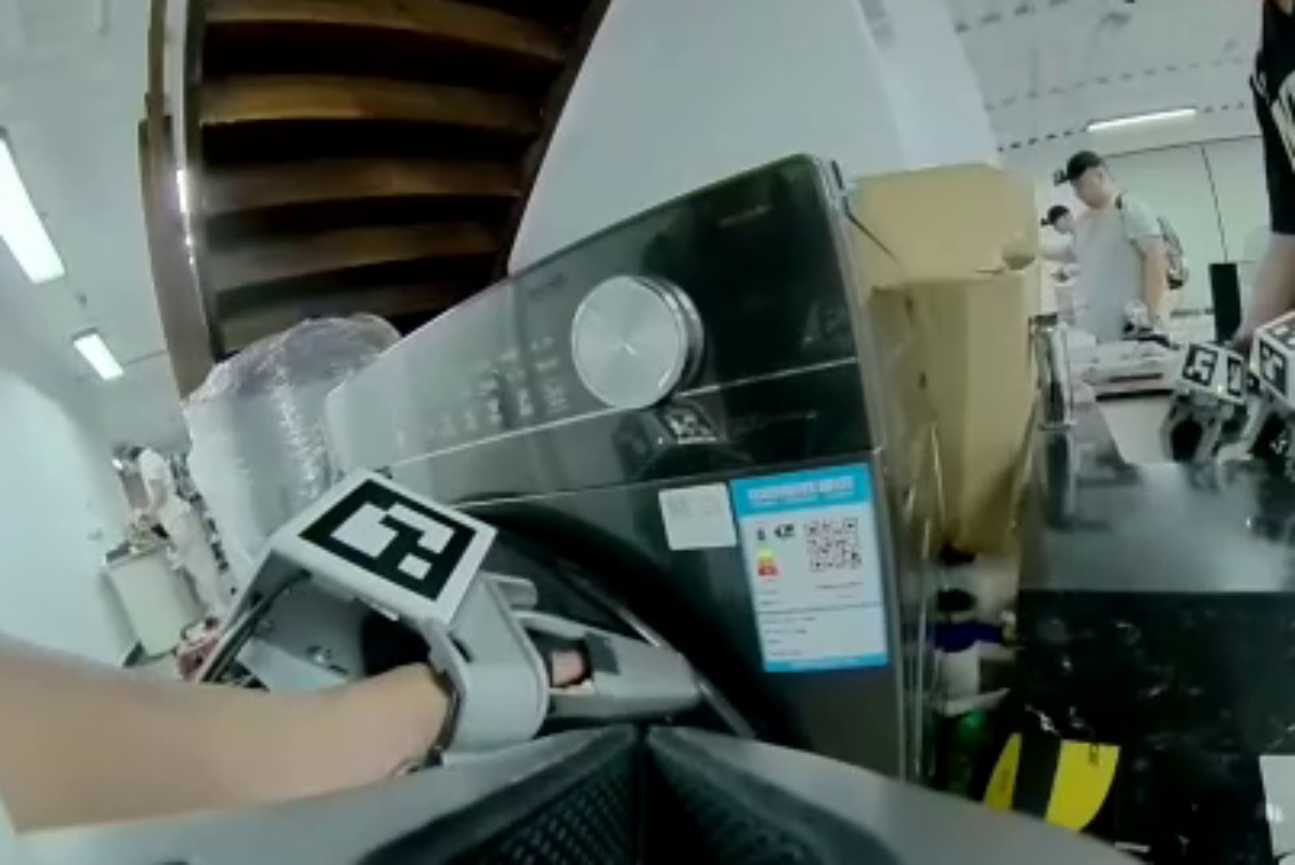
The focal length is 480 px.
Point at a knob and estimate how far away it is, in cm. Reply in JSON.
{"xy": [634, 326], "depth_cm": 22.3}
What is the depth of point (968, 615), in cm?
83.6
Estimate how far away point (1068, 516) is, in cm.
37.7
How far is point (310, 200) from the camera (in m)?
1.200
